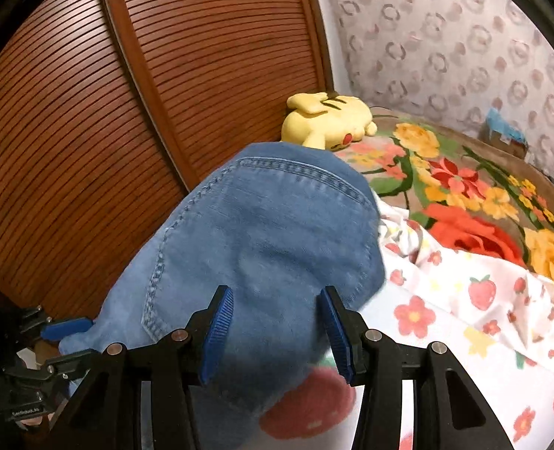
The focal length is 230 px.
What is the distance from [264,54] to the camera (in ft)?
1.81

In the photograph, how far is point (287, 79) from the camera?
658mm

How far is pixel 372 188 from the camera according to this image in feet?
1.86

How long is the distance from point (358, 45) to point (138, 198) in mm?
1594

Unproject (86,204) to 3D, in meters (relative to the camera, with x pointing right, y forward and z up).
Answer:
(-0.451, 0.402, 0.055)

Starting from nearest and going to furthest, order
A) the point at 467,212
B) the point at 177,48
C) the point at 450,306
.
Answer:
1. the point at 450,306
2. the point at 177,48
3. the point at 467,212

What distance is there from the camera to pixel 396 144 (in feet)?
2.23

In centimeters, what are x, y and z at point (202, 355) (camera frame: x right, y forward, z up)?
(-2.6, 6.7, -4.5)

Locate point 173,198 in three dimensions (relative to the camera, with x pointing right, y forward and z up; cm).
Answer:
(-27.8, 57.0, 7.3)

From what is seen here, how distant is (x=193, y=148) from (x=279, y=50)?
43.0cm

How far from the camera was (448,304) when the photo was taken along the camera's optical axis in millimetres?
317

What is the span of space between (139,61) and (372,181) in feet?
2.17

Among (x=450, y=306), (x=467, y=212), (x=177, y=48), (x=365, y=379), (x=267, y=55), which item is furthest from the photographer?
(x=267, y=55)

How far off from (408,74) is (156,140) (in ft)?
4.87

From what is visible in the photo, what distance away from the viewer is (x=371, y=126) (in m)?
0.74

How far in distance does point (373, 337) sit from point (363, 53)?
5.628ft

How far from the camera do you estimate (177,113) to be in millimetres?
464

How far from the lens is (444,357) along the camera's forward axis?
54mm

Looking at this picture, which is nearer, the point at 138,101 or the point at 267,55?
the point at 138,101

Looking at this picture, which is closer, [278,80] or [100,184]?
[100,184]

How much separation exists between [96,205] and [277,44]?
0.69 meters

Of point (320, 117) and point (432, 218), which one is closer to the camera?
point (432, 218)

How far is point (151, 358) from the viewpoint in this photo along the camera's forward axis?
0.205 feet
